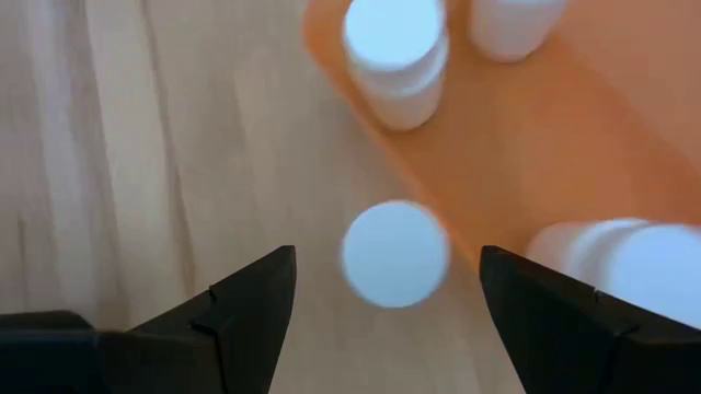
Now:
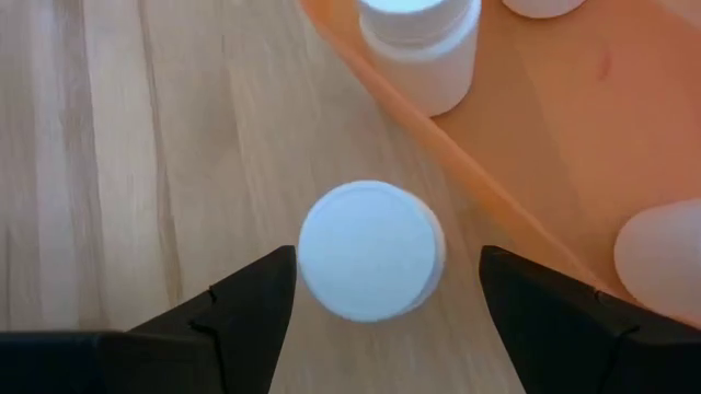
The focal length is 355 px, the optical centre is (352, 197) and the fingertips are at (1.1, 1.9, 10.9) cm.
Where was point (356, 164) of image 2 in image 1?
[342, 167]
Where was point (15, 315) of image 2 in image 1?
[33, 292]
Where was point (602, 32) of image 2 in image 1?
[547, 78]
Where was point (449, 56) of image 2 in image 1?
[418, 95]
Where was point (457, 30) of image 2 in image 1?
[426, 75]
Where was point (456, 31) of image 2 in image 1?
[425, 75]
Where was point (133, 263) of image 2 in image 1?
[147, 246]
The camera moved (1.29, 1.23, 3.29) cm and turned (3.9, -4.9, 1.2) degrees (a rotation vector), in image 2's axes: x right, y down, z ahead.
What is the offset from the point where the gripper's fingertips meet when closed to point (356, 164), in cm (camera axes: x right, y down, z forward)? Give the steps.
In image 1: (342, 167)
Lens distortion: small
Without the rotation = (342, 167) rotated by (-3.9, 4.9, -1.2) degrees = (372, 191)
Parallax in y = 191 - 164 = 27 px
Pixels from centre = 191 - 197 = -6 px
Depth = (focal length × move down - pixels from centre × move ahead) / parallax = (355 × 1.23 - (-6) × 3.29) / 27 = (436.65 - (-19.74)) / 27 = 456.39 / 27 = 16.9 cm
Right of the camera = (x - centre x) × depth / focal length = (356 - 352) × 16.9 / 355 = 0.2 cm
Down from the camera = (y - centre y) × depth / focal length = (164 - 197) × 16.9 / 355 = -1.6 cm
Offset = (right, down, depth) - fingertips = (0.2, -1.6, 16.9) - (1.1, 1.9, 10.9) = (-0.9, -3.5, 6.0) cm
Would the fingertips close on that exact spot? no
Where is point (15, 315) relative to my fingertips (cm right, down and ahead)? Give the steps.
In image 1: (33, 292)
Lens distortion: small
Without the rotation = (33, 292) rotated by (-3.9, 4.9, -1.2) degrees = (81, 317)
Parallax in x = 81 - 15 = 66 px
Pixels from centre = 81 - 352 = -271 px
Depth = (focal length × move right - pixels from centre × move ahead) / parallax = (355 × 1.29 - (-271) × 3.29) / 66 = (457.95 - (-891.59)) / 66 = 1349.54 / 66 = 20.4 cm
Right of the camera ≈ -19.6 cm
Down from the camera ≈ 6.9 cm
Offset = (right, down, depth) - fingertips = (-19.6, 6.9, 20.4) - (1.1, 1.9, 10.9) = (-20.7, 5.0, 9.5) cm
Would the fingertips close on that exact spot? no
